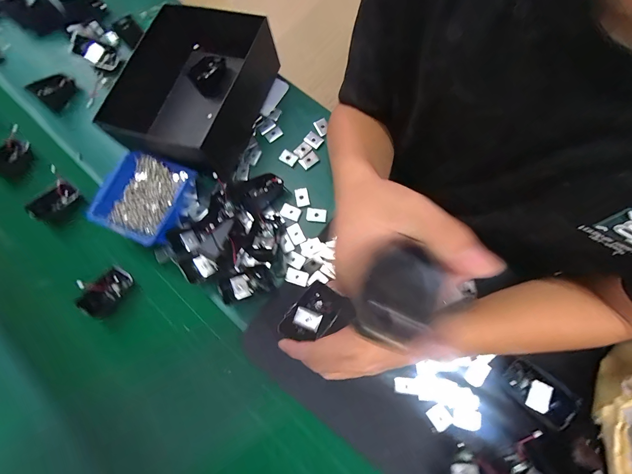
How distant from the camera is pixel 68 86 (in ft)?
1.764

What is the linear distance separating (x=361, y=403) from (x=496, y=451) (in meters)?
0.162

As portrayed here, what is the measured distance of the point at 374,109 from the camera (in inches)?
13.08

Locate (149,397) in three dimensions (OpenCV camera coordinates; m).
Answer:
(-0.385, 0.370, 0.683)

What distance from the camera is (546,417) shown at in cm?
33.6

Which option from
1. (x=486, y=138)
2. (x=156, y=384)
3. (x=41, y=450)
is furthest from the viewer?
(x=156, y=384)

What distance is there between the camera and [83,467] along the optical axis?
57.9 centimetres

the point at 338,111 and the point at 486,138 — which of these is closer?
the point at 486,138

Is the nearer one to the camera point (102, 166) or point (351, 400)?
point (351, 400)

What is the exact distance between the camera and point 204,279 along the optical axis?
16.06 inches

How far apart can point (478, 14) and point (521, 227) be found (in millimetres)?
194

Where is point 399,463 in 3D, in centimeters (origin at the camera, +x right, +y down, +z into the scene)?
(10.4, 28.3, 36.9)

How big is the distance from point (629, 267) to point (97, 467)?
0.890 metres

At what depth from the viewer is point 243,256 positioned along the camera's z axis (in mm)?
438

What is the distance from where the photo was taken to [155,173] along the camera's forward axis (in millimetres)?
439

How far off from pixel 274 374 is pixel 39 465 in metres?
0.524

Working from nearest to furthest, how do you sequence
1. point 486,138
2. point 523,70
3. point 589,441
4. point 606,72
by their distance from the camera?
1. point 606,72
2. point 523,70
3. point 486,138
4. point 589,441

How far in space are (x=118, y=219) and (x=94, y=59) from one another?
1.103ft

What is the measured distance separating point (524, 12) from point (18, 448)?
36.81 inches

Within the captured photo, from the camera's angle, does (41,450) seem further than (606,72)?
Yes

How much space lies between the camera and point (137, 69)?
17.43 inches

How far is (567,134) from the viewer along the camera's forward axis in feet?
0.665

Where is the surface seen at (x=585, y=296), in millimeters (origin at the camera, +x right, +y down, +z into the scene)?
(264, 58, 290)
